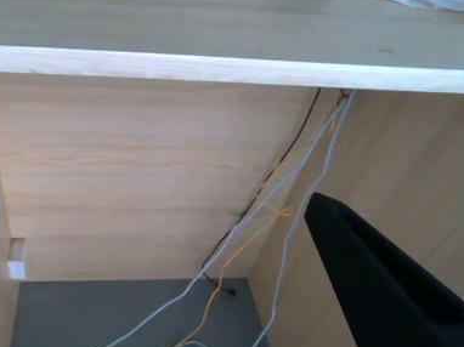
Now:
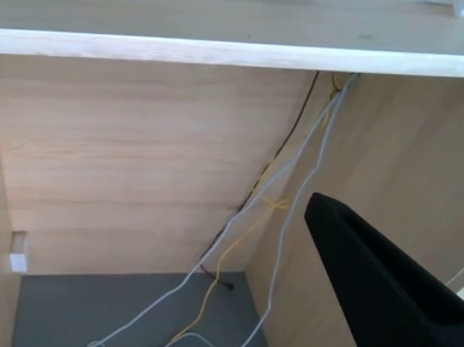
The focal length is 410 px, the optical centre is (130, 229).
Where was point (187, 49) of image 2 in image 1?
[194, 66]
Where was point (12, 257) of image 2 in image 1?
[10, 265]
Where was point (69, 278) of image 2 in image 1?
[69, 285]
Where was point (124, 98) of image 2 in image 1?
[125, 104]
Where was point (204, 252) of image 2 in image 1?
[207, 259]
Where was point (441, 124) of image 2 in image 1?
[454, 133]
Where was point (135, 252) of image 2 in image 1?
[136, 259]
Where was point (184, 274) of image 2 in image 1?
[186, 281]
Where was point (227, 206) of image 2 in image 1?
[230, 213]
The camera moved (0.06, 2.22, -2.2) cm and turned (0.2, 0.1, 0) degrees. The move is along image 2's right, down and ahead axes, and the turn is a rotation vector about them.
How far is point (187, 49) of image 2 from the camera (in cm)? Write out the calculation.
Match in image 1: (194, 66)
Lens distortion: small
Corrected for the turn = (194, 66) rotated by (-0.2, -0.1, 0) degrees = (193, 68)
Parallax in y = 68 - 49 = 19 px
Pixels from centre = 68 - 229 = -161 px
Depth = (focal length × move down - pixels from centre × move ahead) / parallax = (410 × 2.22 - (-161) × (-2.2)) / 19 = (910.2 - 354.2) / 19 = 556 / 19 = 29.3 cm
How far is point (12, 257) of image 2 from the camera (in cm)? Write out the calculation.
Match in image 1: (10, 265)
Lens distortion: small
Corrected for the turn = (10, 265) rotated by (-0.2, -0.1, 0) degrees = (9, 266)
Parallax in y = 266 - 257 = 9 px, too small to triangulate
Depth ≈ 103.6 cm
